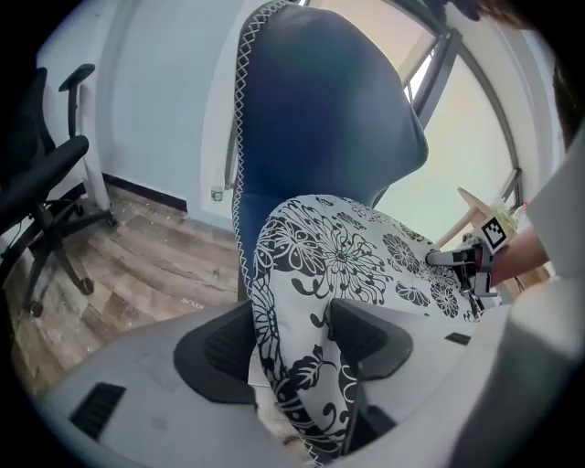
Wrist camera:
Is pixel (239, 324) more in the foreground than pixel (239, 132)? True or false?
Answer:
True
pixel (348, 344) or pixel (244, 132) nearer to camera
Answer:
pixel (348, 344)
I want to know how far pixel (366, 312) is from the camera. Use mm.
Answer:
65
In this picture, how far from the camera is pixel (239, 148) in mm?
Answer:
156
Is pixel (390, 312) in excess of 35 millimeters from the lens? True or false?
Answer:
True
